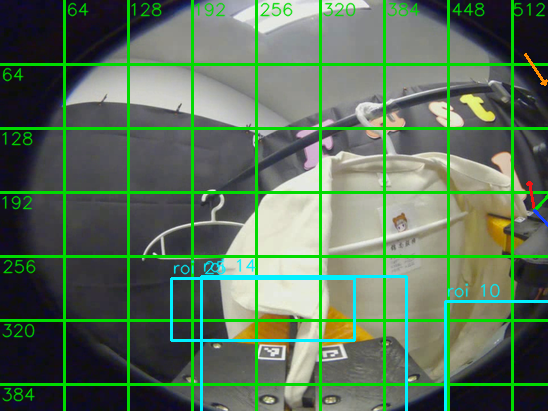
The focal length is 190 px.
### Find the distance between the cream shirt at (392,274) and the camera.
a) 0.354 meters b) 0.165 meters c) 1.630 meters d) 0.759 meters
b)

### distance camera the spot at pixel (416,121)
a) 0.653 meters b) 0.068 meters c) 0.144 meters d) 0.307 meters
a)

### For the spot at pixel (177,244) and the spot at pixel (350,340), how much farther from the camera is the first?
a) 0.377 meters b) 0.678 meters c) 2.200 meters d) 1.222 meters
b)

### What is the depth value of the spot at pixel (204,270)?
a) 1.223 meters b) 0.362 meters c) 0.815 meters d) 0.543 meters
c)

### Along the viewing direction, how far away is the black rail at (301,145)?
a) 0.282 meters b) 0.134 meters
a)

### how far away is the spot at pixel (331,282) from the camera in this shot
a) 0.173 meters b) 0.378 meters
a)

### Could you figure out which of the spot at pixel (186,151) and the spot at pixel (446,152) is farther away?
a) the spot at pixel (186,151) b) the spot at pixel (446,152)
a)

